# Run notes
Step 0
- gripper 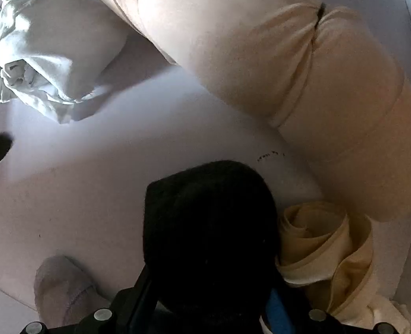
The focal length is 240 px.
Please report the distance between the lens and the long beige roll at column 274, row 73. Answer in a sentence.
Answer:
The camera sees the long beige roll at column 274, row 73 at a depth of 0.092 m.
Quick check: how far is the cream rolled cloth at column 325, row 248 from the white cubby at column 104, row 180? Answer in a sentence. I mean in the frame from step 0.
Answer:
Going straight from the cream rolled cloth at column 325, row 248 to the white cubby at column 104, row 180 covers 0.155 m.
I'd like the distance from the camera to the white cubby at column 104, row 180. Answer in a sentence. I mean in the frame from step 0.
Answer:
Relative to the camera, the white cubby at column 104, row 180 sits at a depth of 0.174 m.
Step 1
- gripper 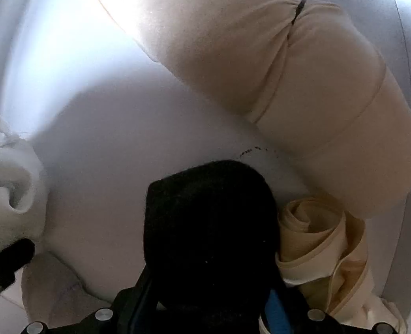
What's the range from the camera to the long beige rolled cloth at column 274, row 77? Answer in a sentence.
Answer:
Measured from the camera, the long beige rolled cloth at column 274, row 77 is 0.092 m away.
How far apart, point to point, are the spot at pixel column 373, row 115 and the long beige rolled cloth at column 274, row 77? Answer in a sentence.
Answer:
The 3D distance between the spot at pixel column 373, row 115 and the long beige rolled cloth at column 274, row 77 comes to 0.042 m.
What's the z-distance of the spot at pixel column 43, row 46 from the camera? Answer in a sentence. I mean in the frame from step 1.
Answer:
The distance from the camera to the spot at pixel column 43, row 46 is 0.173 m.
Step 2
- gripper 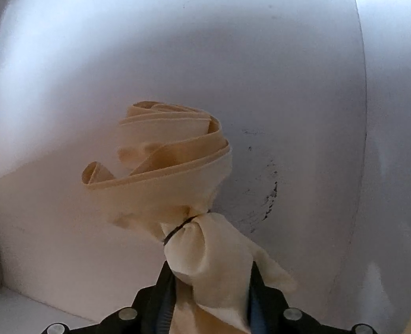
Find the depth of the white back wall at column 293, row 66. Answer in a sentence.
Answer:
The z-distance from the camera to the white back wall at column 293, row 66 is 0.175 m.
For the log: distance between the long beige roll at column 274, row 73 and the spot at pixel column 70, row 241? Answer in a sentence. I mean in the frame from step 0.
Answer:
The Euclidean distance from the long beige roll at column 274, row 73 to the spot at pixel column 70, row 241 measures 0.200 m.
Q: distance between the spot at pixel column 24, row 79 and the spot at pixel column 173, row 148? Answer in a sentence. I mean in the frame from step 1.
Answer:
A string stretched from the spot at pixel column 24, row 79 to the spot at pixel column 173, row 148 would measure 0.174 m.
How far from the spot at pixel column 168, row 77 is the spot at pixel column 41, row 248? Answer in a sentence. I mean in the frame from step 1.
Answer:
The distance separating the spot at pixel column 41, row 248 and the spot at pixel column 168, row 77 is roughly 0.183 m.
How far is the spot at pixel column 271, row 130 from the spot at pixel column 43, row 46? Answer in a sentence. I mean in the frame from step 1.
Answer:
The distance separating the spot at pixel column 271, row 130 and the spot at pixel column 43, row 46 is roughly 0.219 m.
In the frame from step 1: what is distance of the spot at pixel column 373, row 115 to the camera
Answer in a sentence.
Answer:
As far as I can tell, the spot at pixel column 373, row 115 is 0.077 m from the camera.
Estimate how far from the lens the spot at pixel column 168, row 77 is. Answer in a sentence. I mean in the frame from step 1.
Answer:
The range from the camera to the spot at pixel column 168, row 77 is 0.161 m.
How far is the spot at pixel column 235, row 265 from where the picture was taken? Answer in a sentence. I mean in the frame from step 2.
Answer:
From the lens, the spot at pixel column 235, row 265 is about 0.095 m away.
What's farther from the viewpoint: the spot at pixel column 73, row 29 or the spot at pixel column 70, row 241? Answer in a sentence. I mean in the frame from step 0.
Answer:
Depth comparison of the spot at pixel column 73, row 29 and the spot at pixel column 70, row 241: the farther is the spot at pixel column 70, row 241.
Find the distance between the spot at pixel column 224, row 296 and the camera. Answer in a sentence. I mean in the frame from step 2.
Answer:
The spot at pixel column 224, row 296 appears at a camera distance of 0.090 m.
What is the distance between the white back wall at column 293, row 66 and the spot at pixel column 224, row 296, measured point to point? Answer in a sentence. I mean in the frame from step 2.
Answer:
Going straight from the white back wall at column 293, row 66 to the spot at pixel column 224, row 296 covers 0.171 m.
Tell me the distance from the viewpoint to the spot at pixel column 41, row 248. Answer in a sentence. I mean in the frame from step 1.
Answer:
The camera sees the spot at pixel column 41, row 248 at a depth of 0.178 m.
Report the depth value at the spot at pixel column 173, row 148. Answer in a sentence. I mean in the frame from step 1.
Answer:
The distance between the lens and the spot at pixel column 173, row 148 is 0.161 m.
